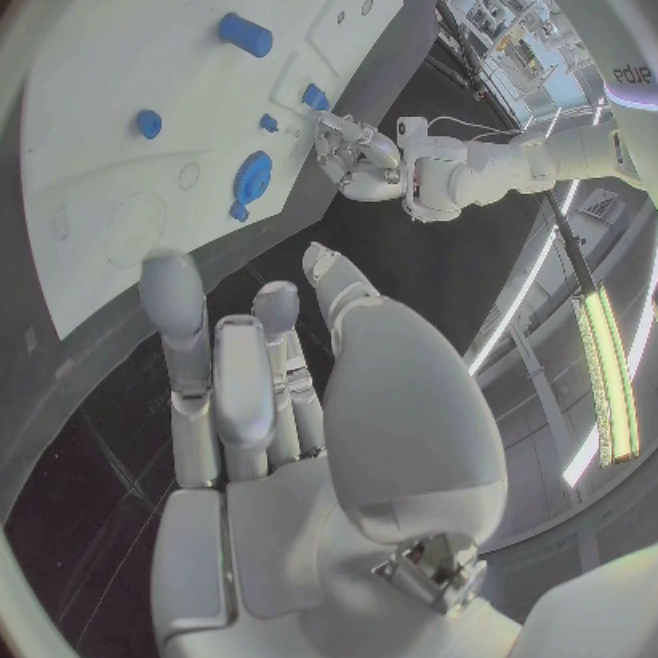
Would you say point (263,160) or point (149,385) is farther from the camera?
a) point (149,385)
b) point (263,160)
a)

Which is the closer of the two, point (303,178) or point (383,234)?
a) point (303,178)
b) point (383,234)
a)

Point (493,320) vs point (393,119): is the first one nearer the camera?
a) No
b) Yes
a)

What's the depth to point (444,316)?
a) 967 millimeters
b) 477 millimeters
a)

Point (444,316) from point (149,385), distance?
a) 5500 millimeters
b) 3356 millimeters
c) 1250 millimeters
d) 2048 millimeters
c)

